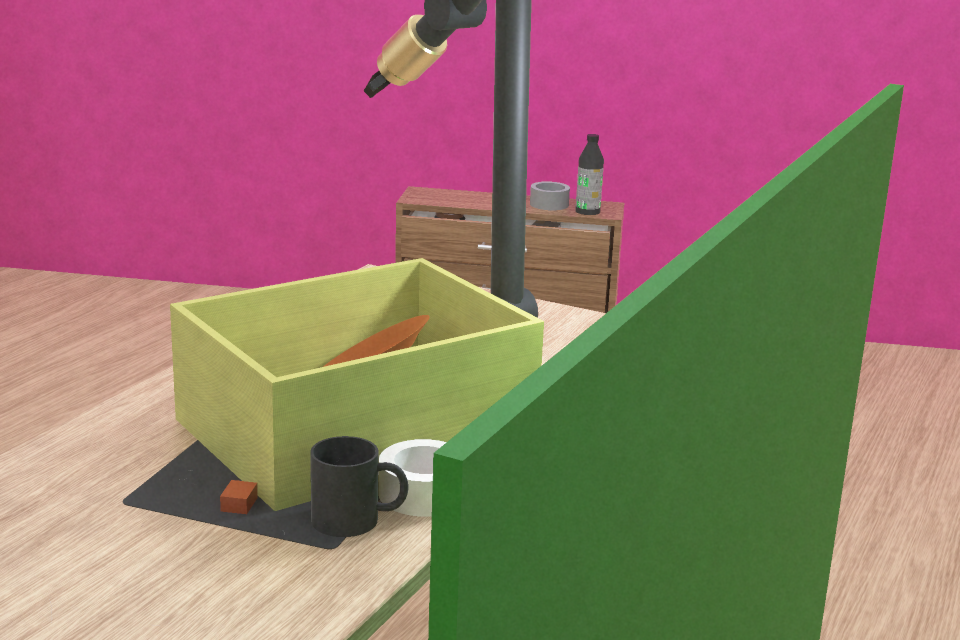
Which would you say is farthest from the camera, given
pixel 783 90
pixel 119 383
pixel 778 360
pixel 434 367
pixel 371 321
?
pixel 783 90

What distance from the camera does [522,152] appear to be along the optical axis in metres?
1.920

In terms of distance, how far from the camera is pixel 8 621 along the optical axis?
1.390 meters

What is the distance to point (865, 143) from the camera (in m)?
1.783

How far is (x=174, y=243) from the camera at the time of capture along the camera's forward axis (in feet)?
15.264

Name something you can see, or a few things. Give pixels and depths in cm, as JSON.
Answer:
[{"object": "block", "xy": [238, 497], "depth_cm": 160.7}]

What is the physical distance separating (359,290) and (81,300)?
2.810m

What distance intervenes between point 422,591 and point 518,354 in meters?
1.289

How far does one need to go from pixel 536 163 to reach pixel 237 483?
285.7 cm

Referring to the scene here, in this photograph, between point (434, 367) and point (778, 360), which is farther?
point (434, 367)

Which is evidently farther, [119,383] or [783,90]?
[783,90]

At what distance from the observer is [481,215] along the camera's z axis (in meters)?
3.391

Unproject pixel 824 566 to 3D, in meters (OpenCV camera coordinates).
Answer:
(0.567, 0.406, 2.203)

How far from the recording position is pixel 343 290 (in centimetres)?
192.8

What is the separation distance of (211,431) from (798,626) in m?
0.967

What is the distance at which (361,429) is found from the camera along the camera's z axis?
1.658m

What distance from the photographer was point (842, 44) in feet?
13.430

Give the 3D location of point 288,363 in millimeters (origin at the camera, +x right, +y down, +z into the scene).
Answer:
(-274, 62, 1913)
